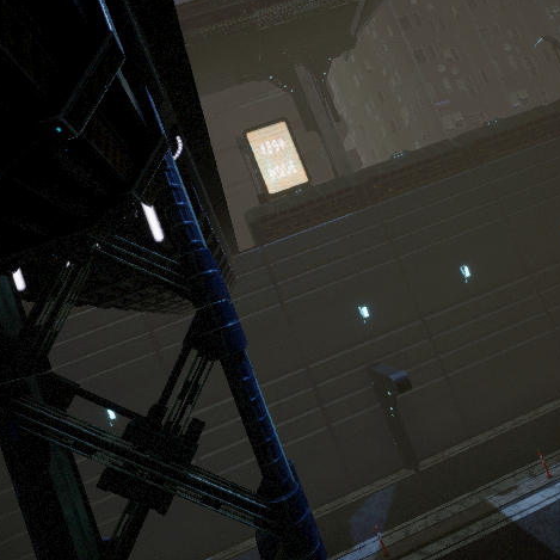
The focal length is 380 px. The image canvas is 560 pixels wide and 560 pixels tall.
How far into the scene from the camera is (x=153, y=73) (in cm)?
415

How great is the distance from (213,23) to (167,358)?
674 inches

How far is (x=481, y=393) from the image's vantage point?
59.1ft

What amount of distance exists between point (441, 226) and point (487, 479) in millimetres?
11070

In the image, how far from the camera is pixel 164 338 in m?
17.3

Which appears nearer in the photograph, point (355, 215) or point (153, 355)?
point (153, 355)

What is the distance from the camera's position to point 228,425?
1701 cm

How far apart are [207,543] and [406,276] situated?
15043mm

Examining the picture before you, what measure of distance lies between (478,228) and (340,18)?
14.4m

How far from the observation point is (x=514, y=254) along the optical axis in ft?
61.9

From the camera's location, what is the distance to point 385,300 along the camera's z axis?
59.9ft

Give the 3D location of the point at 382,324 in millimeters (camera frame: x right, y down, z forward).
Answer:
(4921, 2117, 18116)

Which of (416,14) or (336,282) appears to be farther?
(416,14)

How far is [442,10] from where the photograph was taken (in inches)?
1285

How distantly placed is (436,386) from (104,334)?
15358mm

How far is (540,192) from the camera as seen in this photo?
751 inches

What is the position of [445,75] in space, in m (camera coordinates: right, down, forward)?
(13.28, -16.27, 30.34)

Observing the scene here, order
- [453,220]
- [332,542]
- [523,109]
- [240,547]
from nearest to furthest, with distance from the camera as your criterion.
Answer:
[332,542]
[240,547]
[453,220]
[523,109]

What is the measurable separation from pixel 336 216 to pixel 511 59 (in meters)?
25.1

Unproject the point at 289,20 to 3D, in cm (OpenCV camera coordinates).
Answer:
(54, -1400, 2077)

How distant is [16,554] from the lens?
16.0m

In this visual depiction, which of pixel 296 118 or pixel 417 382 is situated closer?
pixel 417 382

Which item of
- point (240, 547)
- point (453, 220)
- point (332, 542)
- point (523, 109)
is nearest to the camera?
point (332, 542)
